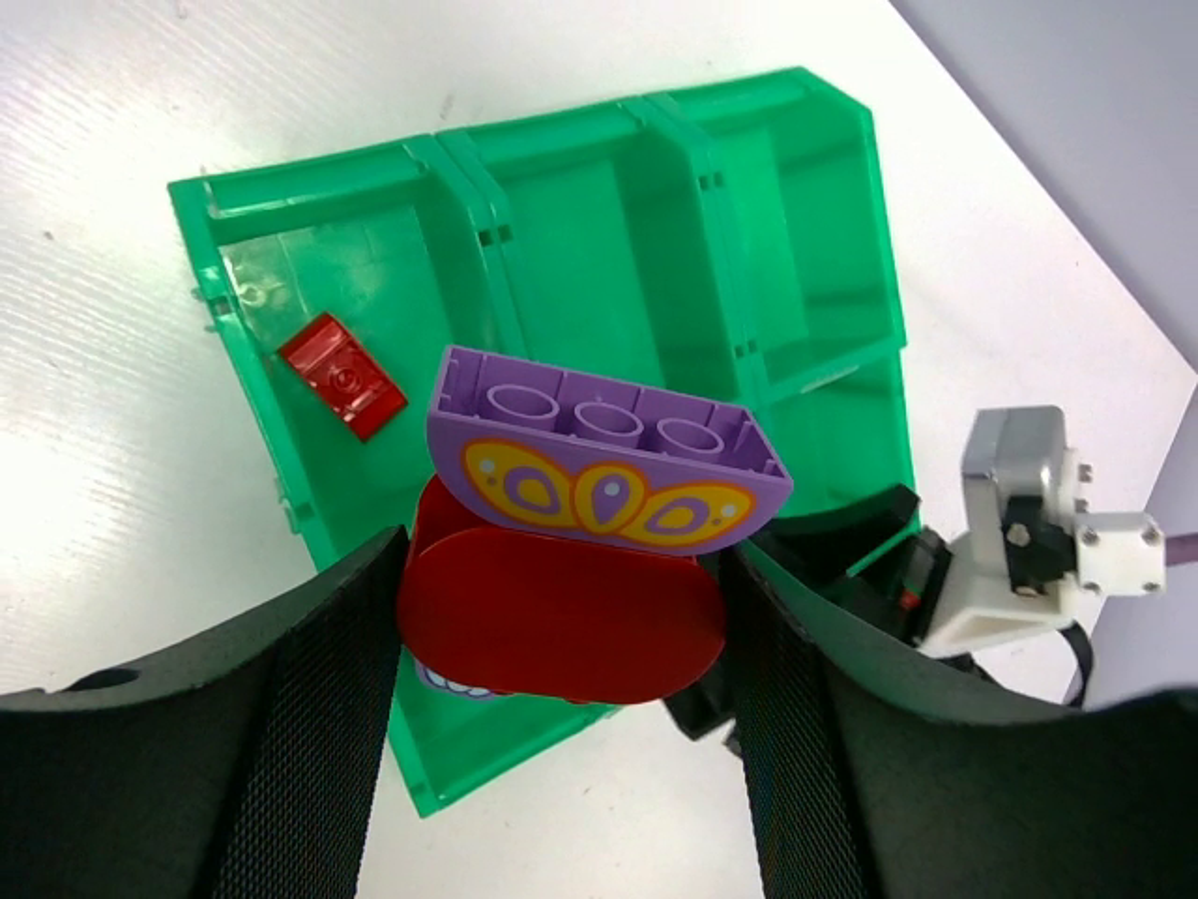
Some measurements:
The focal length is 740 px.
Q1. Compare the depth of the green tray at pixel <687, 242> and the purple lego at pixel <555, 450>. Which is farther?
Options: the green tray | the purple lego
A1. the green tray

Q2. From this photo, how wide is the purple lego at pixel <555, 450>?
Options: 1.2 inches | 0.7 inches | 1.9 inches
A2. 1.2 inches

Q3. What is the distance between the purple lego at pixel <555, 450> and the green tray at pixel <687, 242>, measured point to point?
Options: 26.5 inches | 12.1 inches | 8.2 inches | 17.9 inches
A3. 12.1 inches

